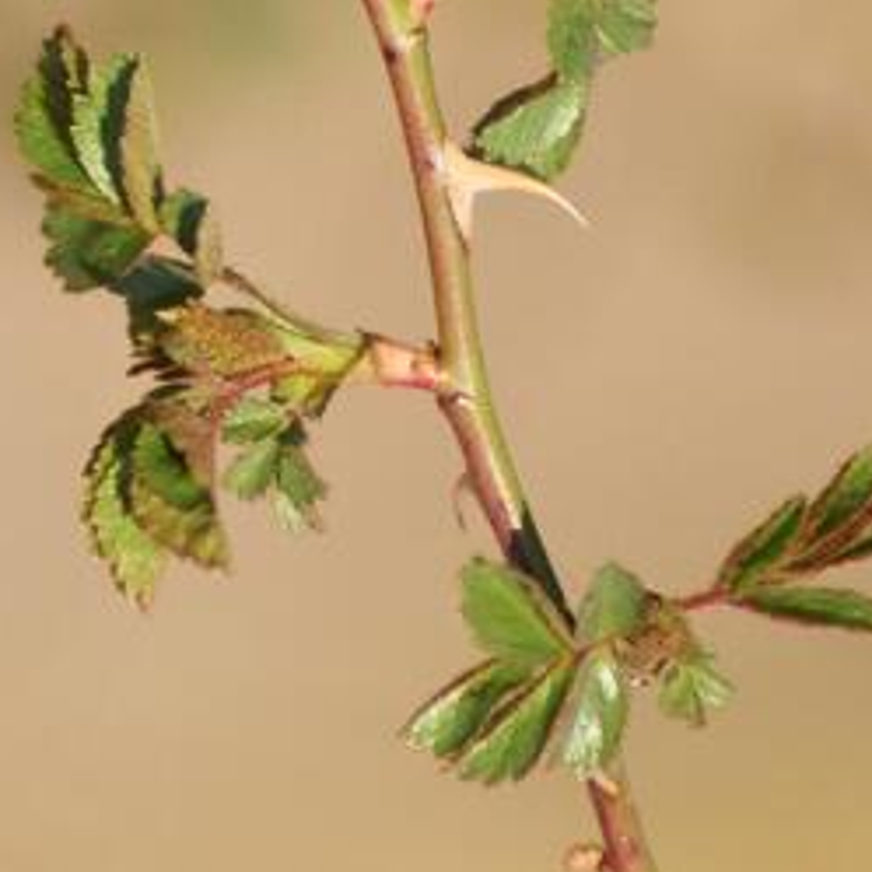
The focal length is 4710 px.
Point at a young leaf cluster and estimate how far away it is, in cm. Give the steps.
Pixel: (173, 330)
Opposite edges: (61, 29), (222, 562)
Size in pixels = √((222 - 61)² + (562 - 29)²) = 557 px
Physical size ≈ 3.3 cm
Distance = focal length · physical size / size in pixels = 4710 · 3.3 / 557 = 27.9 cm
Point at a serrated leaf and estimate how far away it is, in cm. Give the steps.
Pixel: (117, 516)
Opposite edges: (110, 425), (138, 604)
Size in pixels = √((138 - 110)² + (604 - 425)²) = 181 px
Physical size ≈ 1.0 cm
Distance = focal length · physical size / size in pixels = 4710 · 1.0 / 181 = 26.0 cm
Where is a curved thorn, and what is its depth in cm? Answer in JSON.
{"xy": [492, 183], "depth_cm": 28.3}
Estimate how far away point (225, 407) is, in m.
0.273
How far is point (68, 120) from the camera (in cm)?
28.6
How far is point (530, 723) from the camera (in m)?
0.273
